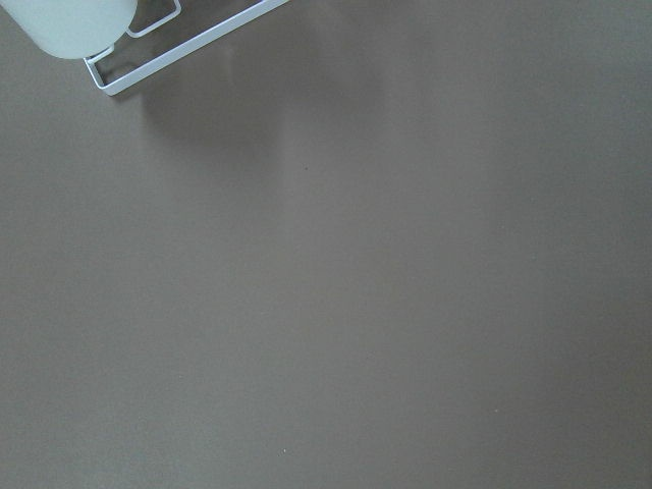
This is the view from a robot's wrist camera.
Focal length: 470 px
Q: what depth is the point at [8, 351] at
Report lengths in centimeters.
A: 39.0 centimeters
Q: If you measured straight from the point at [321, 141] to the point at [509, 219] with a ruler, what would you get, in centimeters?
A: 15.9 centimeters
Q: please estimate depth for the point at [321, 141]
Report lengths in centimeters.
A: 37.8 centimeters
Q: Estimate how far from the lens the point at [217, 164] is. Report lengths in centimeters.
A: 38.4 centimeters
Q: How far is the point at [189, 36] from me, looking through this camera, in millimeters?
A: 387 millimeters
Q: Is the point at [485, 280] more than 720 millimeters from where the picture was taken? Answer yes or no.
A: no
